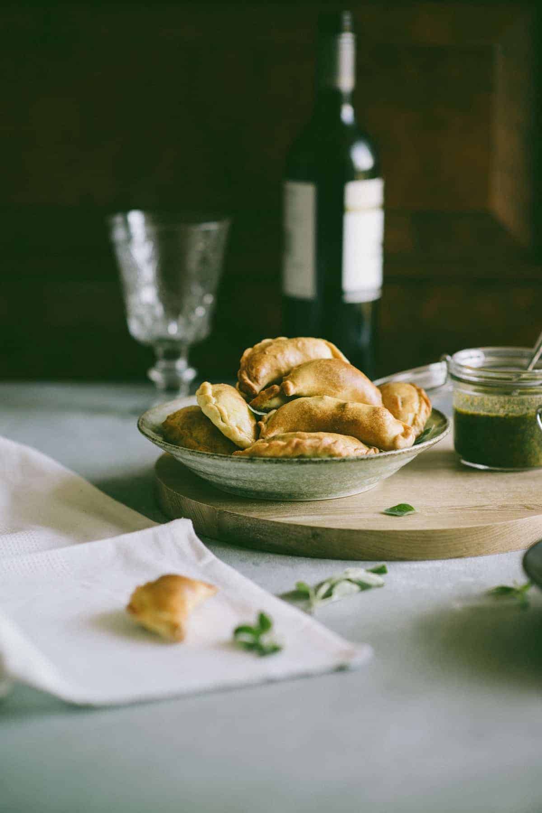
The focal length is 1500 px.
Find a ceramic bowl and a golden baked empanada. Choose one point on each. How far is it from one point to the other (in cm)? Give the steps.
Ceramic bowl: pixel (288, 471), depth ≈ 89.1 cm
Golden baked empanada: pixel (338, 421), depth ≈ 91.7 cm
Difference across the image ≈ 4.2 cm
Depth difference = 91.7 - 89.1 = 2.6 cm
Total distance = √(difference across the image² + depth difference²) = √(4.2² + 2.6²) = 4.9 cm
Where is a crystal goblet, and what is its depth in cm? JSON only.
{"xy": [169, 284], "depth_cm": 125.2}
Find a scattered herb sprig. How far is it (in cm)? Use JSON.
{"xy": [341, 585], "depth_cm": 83.7}
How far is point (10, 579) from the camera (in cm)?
84.0
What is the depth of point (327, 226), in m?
1.16
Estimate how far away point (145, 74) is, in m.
1.34
